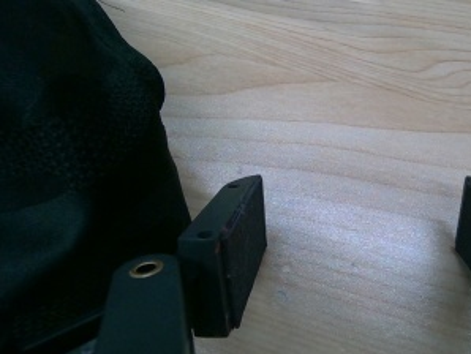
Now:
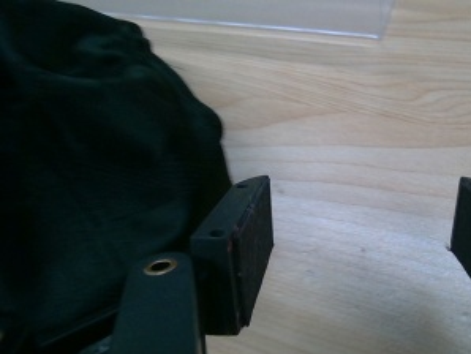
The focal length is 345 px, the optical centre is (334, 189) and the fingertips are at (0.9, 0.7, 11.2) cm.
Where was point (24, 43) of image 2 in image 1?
out of view
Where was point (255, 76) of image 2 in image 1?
[219, 28]
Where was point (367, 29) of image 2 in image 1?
out of view
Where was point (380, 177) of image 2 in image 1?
[377, 167]
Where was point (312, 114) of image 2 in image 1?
[292, 81]
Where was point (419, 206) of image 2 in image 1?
[427, 207]
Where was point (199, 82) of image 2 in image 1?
[146, 31]
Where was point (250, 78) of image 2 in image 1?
[214, 30]
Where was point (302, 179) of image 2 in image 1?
[275, 165]
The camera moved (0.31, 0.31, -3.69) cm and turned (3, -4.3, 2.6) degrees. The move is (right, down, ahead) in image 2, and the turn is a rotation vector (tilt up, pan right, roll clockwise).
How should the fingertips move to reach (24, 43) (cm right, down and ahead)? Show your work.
In image 1: out of view, so can't triangulate
Depth by eye: about 14.0 cm
Right of the camera = (x - centre x) * depth / focal length = (24 - 334) * 14.0 / 345 = -12.6 cm
Down from the camera = (y - centre y) * depth / focal length = (43 - 189) * 14.0 / 345 = -5.9 cm
From the fingertips = (right, down, depth) - fingertips = (-12.6, -5.9, 14.0) - (0.9, 0.7, 11.2) = (-13.5, -6.6, 2.8) cm
Would the fingertips close on that exact spot? no
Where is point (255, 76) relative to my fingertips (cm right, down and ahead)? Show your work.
In image 1: (219, 28)
Lens distortion: small
Without the rotation = (219, 28) rotated by (-3, 4.3, -2.6) degrees = (243, 57)
Shift in y = 57 - 76 = -19 px
Pixels from centre = 57 - 189 = -132 px
Depth = (focal length * move down - pixels from centre * move ahead) / shift = (345 * 0.31 - (-132) * (-3.69)) / (-19) = (106.95 - 487.08) / (-19) = -380.13 / (-19) = 20.0 cm
Right of the camera = (x - centre x) * depth / focal length = (255 - 334) * 20.0 / 345 = -4.6 cm
Down from the camera = (y - centre y) * depth / focal length = (76 - 189) * 20.0 / 345 = -6.6 cm
From the fingertips = (right, down, depth) - fingertips = (-4.6, -6.6, 20.0) - (0.9, 0.7, 11.2) = (-5.5, -7.3, 8.8) cm
Would the fingertips close on that exact spot? no
